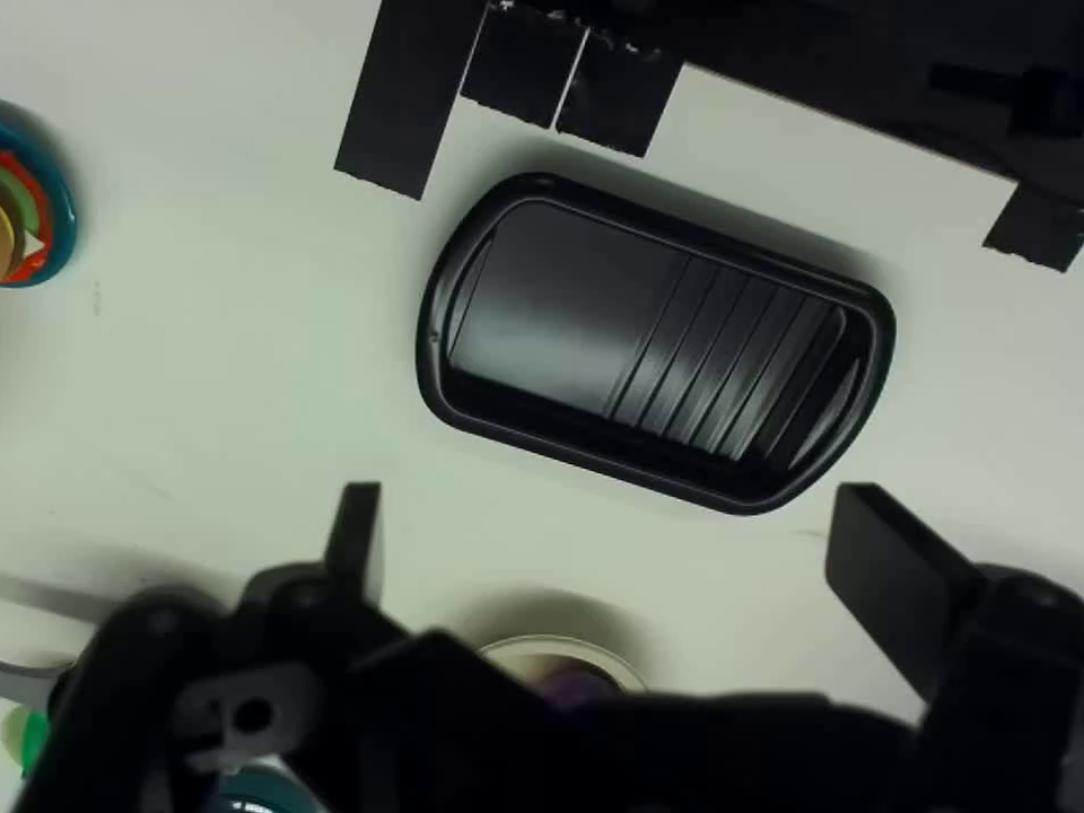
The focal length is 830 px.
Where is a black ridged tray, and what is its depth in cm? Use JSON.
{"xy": [657, 338], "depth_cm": 47.8}
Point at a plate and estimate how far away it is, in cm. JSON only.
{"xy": [521, 652], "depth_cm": 56.9}
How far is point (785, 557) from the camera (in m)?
0.548
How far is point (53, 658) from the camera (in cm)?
63.7
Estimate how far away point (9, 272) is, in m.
0.452
